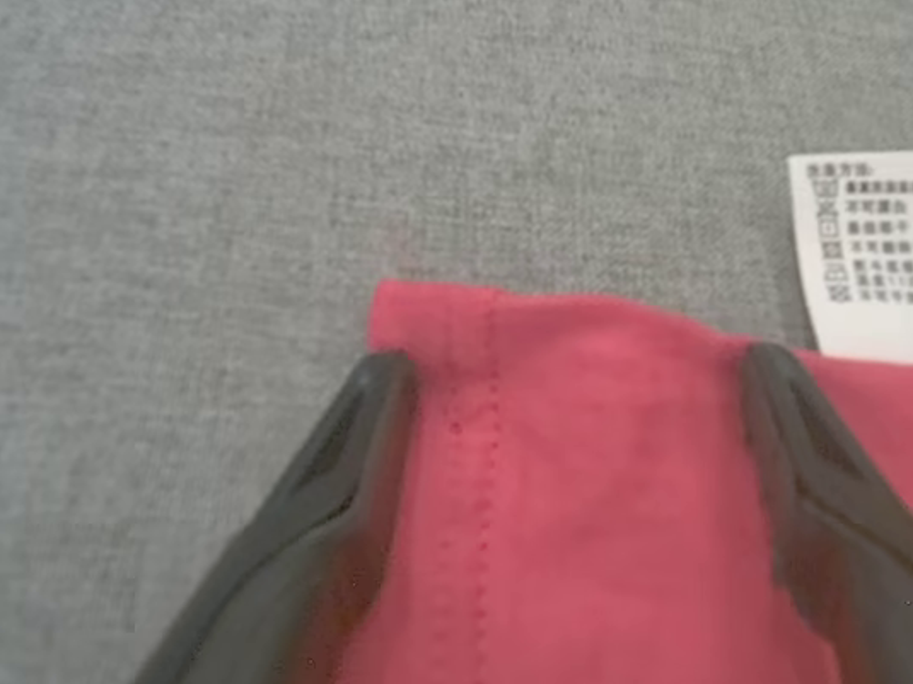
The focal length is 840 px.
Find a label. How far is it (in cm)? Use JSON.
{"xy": [886, 207], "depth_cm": 11.6}
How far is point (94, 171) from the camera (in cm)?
10.8
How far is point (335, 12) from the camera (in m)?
0.128
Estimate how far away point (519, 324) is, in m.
0.107
